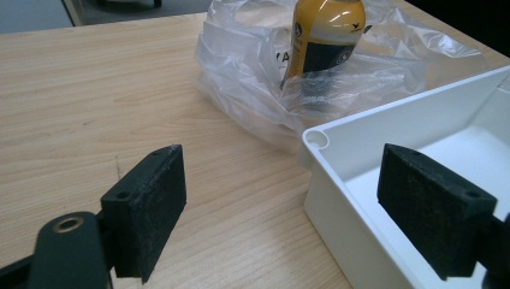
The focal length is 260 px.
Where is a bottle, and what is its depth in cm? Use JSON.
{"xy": [328, 23], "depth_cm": 19.4}
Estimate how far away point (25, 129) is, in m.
0.258
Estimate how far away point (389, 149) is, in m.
0.091
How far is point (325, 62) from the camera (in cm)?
21.3
